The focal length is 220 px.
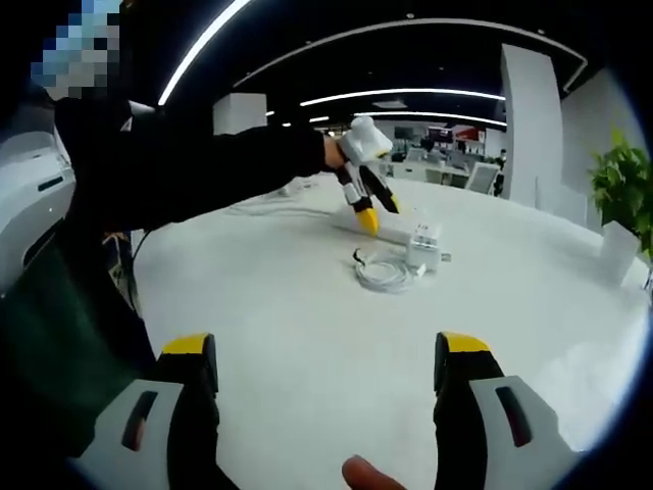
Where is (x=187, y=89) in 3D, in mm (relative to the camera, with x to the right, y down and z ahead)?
(-2938, -3290, 2961)

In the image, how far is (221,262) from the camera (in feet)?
1.019

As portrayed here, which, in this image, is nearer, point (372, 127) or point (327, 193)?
point (372, 127)

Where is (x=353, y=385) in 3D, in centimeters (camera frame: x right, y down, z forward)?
(2.0, 10.4, 13.4)

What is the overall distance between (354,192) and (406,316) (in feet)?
0.688

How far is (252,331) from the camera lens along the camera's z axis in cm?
18.6

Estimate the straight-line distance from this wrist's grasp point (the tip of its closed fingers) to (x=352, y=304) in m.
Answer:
0.094

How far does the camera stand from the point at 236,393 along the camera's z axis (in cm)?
12.3

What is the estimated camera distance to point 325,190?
2.550ft

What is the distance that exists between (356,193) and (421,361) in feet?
0.853

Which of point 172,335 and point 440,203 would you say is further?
point 440,203

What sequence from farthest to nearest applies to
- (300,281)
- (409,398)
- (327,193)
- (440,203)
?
(327,193)
(440,203)
(300,281)
(409,398)

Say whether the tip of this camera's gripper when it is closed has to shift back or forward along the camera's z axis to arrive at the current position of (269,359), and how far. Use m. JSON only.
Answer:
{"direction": "forward", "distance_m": 0.029}

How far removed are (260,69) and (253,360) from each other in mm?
4626

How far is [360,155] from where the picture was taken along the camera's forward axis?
0.326 meters

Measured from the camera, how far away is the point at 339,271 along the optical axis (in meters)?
0.281

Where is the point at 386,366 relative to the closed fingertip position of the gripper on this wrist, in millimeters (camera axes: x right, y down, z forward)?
(37, 42, 19)

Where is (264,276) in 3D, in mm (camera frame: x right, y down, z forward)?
(-80, 42, 275)

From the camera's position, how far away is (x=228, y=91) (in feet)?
12.036

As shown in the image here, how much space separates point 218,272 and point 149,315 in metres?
0.124

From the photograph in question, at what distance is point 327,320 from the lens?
201mm

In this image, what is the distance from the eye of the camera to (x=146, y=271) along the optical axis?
0.283 m

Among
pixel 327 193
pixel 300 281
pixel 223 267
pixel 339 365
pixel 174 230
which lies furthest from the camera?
pixel 327 193

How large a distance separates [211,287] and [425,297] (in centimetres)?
26.3

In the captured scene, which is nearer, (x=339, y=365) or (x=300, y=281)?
(x=339, y=365)

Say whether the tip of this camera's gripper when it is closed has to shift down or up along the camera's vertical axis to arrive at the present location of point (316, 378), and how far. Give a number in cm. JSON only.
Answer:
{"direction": "down", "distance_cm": 4.6}

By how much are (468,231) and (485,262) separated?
0.141 meters
